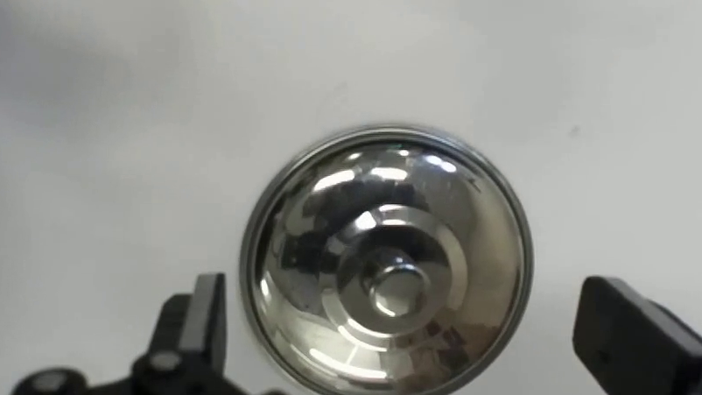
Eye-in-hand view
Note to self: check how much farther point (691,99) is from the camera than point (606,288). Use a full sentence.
Compared with point (606,288), point (691,99) is farther from the lens by 2.6 in.
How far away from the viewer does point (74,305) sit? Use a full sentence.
Point (74,305) sits 8.2 in from the camera.
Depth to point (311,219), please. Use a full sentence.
The estimated depth of point (311,219) from the camera is 8.3 in.
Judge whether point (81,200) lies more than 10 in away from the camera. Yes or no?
no
